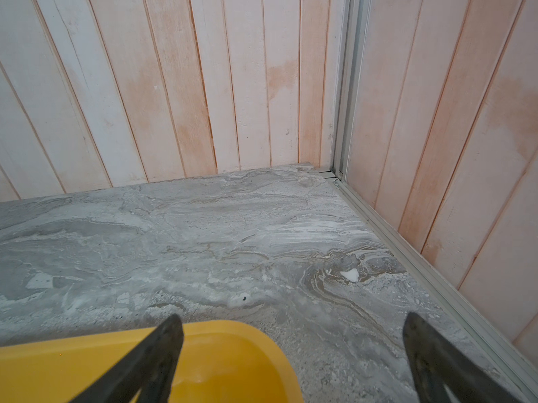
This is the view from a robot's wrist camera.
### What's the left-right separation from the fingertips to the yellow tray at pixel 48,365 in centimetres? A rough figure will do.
17 to the left

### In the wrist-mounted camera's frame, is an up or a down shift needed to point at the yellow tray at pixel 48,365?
down

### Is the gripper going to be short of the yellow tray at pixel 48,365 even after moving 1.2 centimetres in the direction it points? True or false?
True

